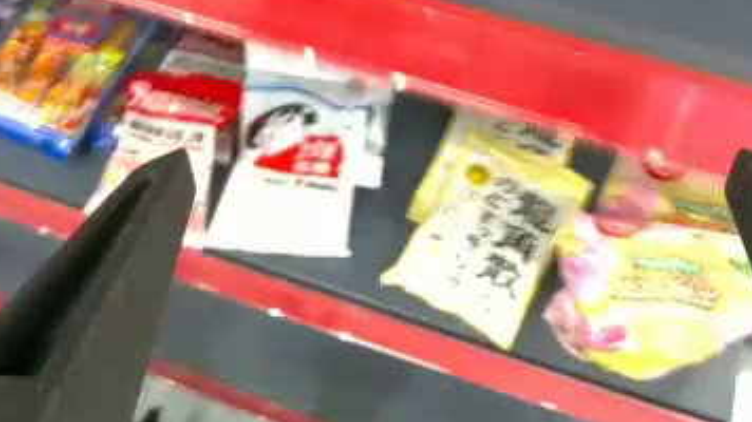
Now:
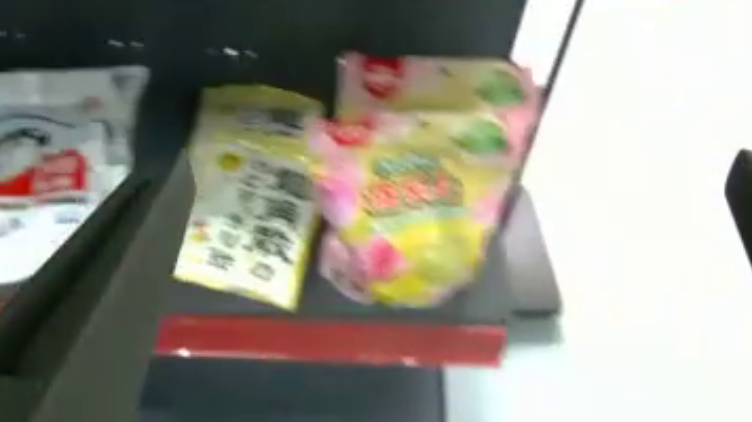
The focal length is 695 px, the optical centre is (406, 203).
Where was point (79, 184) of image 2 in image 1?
[334, 172]
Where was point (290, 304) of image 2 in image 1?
[506, 341]
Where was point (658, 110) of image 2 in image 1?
out of view
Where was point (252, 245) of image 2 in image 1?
[482, 272]
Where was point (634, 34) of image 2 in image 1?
out of view
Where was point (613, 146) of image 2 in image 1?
out of view
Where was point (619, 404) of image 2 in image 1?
out of view
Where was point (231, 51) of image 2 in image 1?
hidden
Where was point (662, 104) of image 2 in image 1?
out of view
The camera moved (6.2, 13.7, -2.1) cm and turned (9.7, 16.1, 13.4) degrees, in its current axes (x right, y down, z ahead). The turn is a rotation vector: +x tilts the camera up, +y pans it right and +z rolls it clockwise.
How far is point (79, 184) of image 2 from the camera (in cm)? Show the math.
Match in image 1: (334, 172)
Lens distortion: small
Without the rotation = (334, 172) rotated by (-9.7, -16.1, -13.4) degrees = (133, 335)
Parallax in y = 335 - 184 = 151 px
Pixels from centre = 335 - 203 = 132 px
Depth = (focal length * move down - pixels from centre * move ahead) / parallax = (695 * 13.7 - 132 * (-2.1)) / 151 = (9521.5 - (-277.2)) / 151 = 9798.7 / 151 = 64.9 cm
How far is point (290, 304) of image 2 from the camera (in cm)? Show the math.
Match in image 1: (506, 341)
Lens distortion: small
Without the rotation = (506, 341) rotated by (-9.7, -16.1, -13.4) degrees = (356, 462)
Parallax in y = 462 - 304 = 158 px
Pixels from centre = 462 - 203 = 259 px
Depth = (focal length * move down - pixels from centre * move ahead) / parallax = (695 * 13.7 - 259 * (-2.1)) / 158 = (9521.5 - (-543.9)) / 158 = 10065.4 / 158 = 63.7 cm
